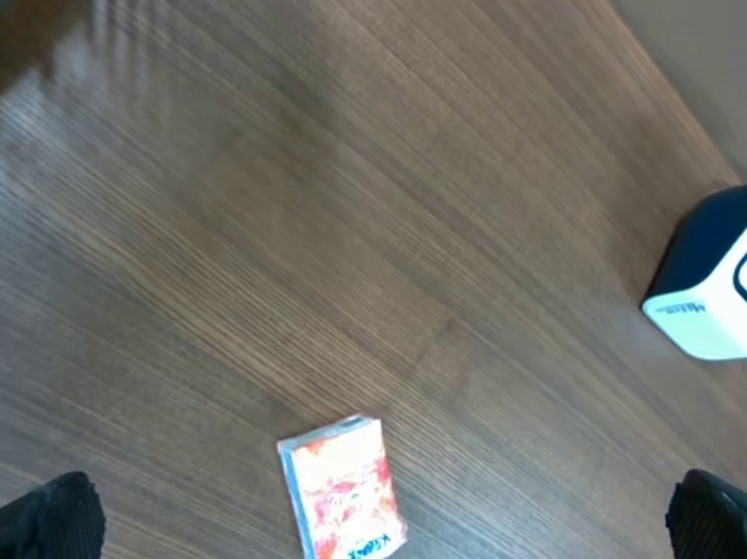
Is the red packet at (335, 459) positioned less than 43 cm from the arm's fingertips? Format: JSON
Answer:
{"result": true}
